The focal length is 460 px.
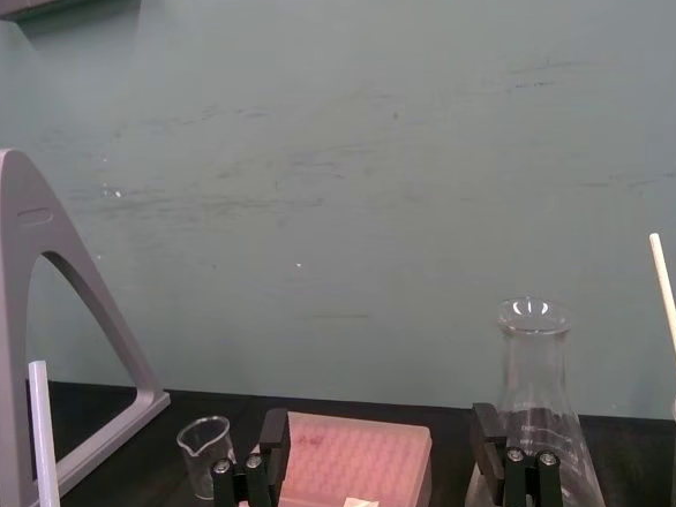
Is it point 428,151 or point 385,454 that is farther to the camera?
point 428,151

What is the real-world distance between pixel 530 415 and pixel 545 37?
0.465 meters

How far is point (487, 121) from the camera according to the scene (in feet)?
1.864

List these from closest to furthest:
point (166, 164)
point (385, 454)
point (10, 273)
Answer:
point (385, 454), point (10, 273), point (166, 164)

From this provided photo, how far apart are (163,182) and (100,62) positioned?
20.3cm

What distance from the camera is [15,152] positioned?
0.344 meters

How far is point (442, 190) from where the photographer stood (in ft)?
2.007

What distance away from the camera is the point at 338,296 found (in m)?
0.711

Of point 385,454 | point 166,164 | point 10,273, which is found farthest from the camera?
point 166,164

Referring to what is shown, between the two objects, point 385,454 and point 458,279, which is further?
point 458,279

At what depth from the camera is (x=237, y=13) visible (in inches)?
24.79

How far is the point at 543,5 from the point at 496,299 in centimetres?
36.9

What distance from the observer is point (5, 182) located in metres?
0.337

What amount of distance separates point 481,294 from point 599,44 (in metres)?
0.337

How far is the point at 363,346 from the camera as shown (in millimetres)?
722

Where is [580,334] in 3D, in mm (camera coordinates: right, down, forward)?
(333, 112, 606)

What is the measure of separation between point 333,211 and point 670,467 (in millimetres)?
485

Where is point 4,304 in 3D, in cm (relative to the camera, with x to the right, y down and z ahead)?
(-24.3, 3.8, 33.6)

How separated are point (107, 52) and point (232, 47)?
217mm

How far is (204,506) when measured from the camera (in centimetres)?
34.0

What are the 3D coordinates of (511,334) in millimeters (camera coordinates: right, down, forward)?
(92, 43, 236)

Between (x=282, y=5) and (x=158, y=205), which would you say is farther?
(x=158, y=205)

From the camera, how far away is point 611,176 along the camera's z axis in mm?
540
